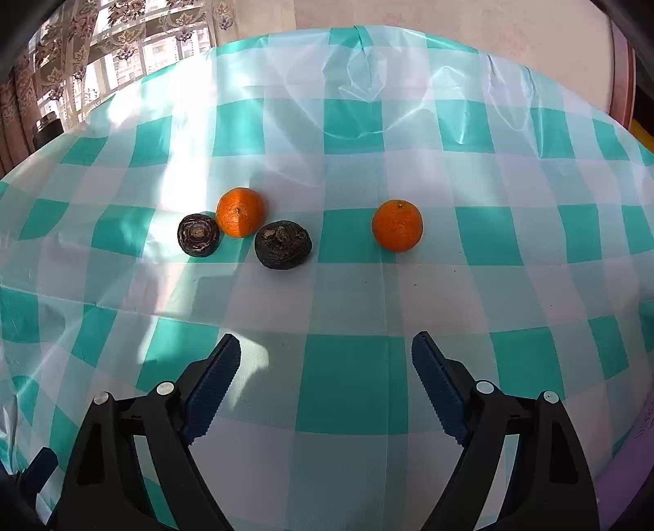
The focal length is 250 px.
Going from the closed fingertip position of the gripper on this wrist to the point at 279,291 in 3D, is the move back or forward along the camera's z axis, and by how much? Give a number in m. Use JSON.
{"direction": "forward", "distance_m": 0.034}

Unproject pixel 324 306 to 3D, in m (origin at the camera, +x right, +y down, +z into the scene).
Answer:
(-0.002, 0.021, 0.153)

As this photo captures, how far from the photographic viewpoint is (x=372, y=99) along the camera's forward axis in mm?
185

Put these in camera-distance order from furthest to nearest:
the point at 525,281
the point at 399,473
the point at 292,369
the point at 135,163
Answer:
the point at 135,163 → the point at 525,281 → the point at 292,369 → the point at 399,473

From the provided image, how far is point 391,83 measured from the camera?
0.175m

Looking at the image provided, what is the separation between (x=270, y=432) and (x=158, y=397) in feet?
0.215

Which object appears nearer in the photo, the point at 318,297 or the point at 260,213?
the point at 318,297

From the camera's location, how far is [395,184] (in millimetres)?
202

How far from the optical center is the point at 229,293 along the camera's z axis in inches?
6.48

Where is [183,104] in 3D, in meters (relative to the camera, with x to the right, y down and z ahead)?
(-0.148, -0.171, 0.183)

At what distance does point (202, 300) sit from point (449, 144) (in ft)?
0.806

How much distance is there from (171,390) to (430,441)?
0.115 m

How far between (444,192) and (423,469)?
0.201m

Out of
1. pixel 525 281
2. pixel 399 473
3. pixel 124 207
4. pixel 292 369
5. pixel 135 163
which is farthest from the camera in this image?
pixel 135 163

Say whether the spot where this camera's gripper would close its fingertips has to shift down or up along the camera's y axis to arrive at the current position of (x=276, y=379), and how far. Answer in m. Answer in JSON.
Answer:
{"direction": "down", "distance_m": 0.021}

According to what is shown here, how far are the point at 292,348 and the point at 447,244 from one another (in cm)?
13.5

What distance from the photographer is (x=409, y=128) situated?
0.645 feet

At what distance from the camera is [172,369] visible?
12.7 centimetres

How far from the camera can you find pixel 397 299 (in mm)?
153

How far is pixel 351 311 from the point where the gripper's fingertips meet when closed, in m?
0.027

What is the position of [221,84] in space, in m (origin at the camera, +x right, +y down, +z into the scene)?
(-0.101, -0.178, 0.175)

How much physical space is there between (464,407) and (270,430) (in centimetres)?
9.2

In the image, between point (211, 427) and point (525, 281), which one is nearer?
point (211, 427)

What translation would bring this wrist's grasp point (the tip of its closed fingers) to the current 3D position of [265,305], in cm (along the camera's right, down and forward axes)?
(-4.1, -1.5, 2.7)

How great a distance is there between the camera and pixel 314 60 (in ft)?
0.533

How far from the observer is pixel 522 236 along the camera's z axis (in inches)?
6.57
